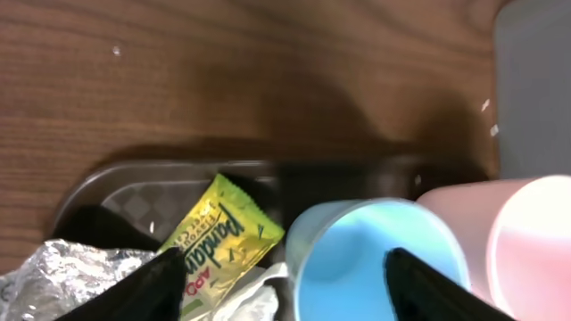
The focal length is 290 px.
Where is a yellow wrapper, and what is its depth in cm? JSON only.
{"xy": [223, 242], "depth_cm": 17.1}
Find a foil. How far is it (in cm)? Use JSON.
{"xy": [72, 276], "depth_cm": 14.9}
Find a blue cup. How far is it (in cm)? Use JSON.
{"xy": [375, 262], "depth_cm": 17.4}
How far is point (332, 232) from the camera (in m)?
0.194
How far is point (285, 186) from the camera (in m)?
0.194
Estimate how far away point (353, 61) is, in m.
0.209
